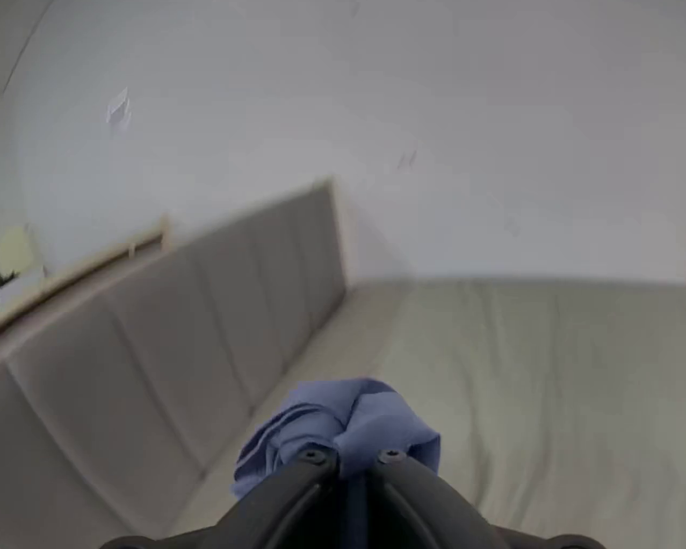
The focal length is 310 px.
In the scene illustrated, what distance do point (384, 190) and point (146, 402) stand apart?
886mm

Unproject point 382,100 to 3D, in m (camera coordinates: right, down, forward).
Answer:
(0.121, -0.555, 0.876)

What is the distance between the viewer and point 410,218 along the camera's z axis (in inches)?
38.97

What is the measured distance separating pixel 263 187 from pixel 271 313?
65.2cm

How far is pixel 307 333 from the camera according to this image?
77.0cm

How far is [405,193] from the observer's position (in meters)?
0.97

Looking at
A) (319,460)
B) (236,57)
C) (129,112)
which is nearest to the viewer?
(319,460)

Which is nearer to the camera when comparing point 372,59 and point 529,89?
point 529,89

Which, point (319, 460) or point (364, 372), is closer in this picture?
point (319, 460)

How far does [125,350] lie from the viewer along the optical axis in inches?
12.52

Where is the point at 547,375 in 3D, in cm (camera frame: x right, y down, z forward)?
(42.4, 19.7, 51.6)

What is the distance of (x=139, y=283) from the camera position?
1.153 feet

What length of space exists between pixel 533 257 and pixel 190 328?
3.249 ft

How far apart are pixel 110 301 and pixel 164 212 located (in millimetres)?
1196

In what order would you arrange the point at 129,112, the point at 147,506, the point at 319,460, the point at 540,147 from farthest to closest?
the point at 129,112 → the point at 540,147 → the point at 147,506 → the point at 319,460

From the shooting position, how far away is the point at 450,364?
2.050 feet

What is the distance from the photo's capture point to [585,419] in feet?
1.26

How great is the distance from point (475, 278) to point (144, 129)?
5.190ft

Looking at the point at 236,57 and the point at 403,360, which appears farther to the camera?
the point at 236,57

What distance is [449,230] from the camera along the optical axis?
961mm

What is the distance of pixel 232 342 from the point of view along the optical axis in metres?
0.51

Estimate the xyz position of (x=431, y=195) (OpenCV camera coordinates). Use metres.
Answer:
(0.282, -0.257, 0.942)

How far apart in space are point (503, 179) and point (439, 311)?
46.4cm
